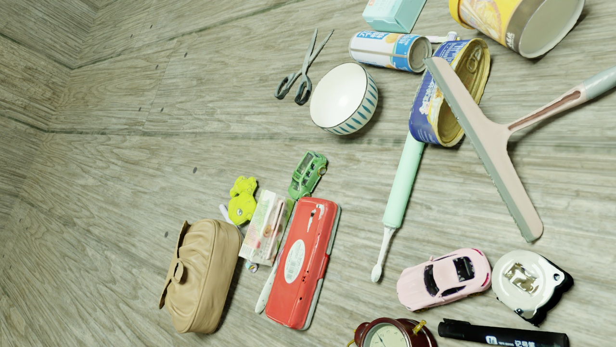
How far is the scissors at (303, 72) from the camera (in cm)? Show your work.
Edges: (331, 31), (304, 104)
Actual span parallel to the image plane ≈ 15.4 cm
Apparent span = √((331 - 304)² + (104 - 31)²) = 78 px
Focal length ≈ 440 px
Distance from the camera = focal length · actual span / apparent span = 440 · 15.4 / 78 = 86.9 cm
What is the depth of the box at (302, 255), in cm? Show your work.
Edges: (322, 198), (285, 326)
Actual span parallel to the image plane ≈ 20.7 cm
Apparent span = √((322 - 285)² + (326 - 198)²) = 133 px
Distance from the camera = focal length · actual span / apparent span = 440 · 20.7 / 133 = 68.5 cm
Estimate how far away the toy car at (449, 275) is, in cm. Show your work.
Edges: (397, 292), (490, 265)
Actual span parallel to the image plane ≈ 11.6 cm
Apparent span = √((490 - 397)² + (292 - 265)²) = 97 px
Distance from the camera = focal length · actual span / apparent span = 440 · 11.6 / 97 = 52.6 cm
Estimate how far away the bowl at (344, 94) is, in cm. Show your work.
Edges: (344, 62), (344, 134)
Actual span parallel to the image plane ≈ 11.6 cm
Apparent span = 134 - 62 = 72 px
Distance from the camera = focal length · actual span / apparent span = 440 · 11.6 / 72 = 70.9 cm
